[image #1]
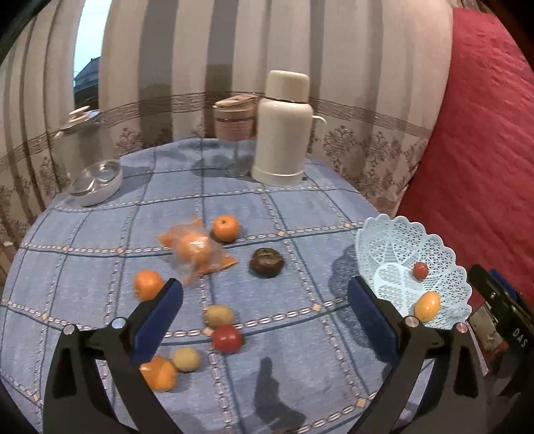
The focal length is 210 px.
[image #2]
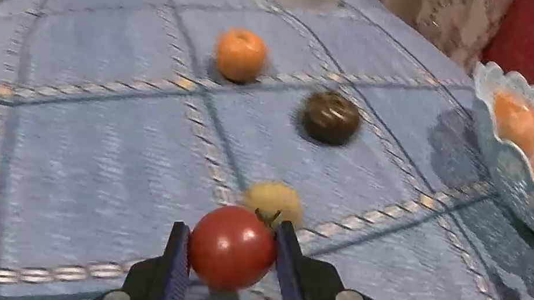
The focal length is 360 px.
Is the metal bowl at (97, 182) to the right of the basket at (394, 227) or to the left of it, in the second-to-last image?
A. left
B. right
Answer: A.
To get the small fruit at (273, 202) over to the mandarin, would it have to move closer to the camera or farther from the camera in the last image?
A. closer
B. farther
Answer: B.
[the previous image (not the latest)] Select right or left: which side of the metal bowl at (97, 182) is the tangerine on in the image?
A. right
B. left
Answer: A.
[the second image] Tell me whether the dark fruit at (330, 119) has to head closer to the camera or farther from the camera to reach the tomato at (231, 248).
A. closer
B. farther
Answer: A.
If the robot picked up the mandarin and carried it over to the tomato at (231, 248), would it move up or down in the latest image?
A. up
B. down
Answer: B.
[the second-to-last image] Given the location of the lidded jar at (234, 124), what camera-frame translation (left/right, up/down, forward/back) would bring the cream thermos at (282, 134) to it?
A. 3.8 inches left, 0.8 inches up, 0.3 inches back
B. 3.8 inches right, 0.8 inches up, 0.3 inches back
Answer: A.
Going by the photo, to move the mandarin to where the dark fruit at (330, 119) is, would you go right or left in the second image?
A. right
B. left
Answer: A.
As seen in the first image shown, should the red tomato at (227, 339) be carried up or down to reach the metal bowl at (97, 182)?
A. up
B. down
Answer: A.
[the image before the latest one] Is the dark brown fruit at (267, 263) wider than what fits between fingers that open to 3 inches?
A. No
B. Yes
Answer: A.
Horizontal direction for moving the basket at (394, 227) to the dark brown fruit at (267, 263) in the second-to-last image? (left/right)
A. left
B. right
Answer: A.
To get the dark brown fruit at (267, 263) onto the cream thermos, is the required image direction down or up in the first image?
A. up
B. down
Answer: A.
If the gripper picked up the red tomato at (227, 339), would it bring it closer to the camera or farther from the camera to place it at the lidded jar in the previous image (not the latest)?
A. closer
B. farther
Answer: B.
